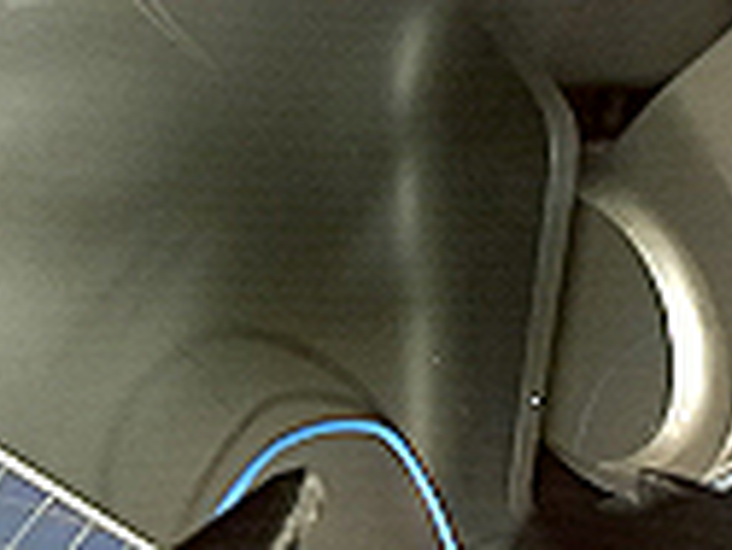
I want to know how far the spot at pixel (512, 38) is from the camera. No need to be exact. Roughly 17 cm.
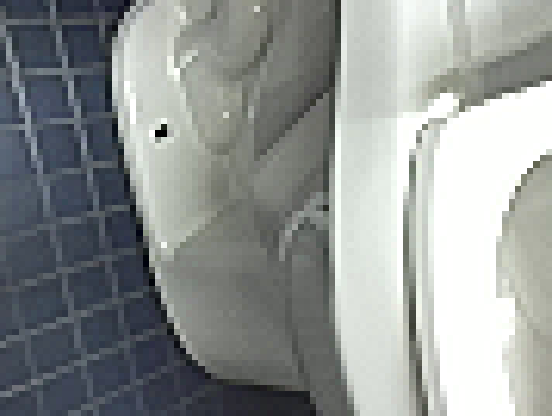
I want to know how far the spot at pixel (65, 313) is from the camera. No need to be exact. Roughly 58 cm.
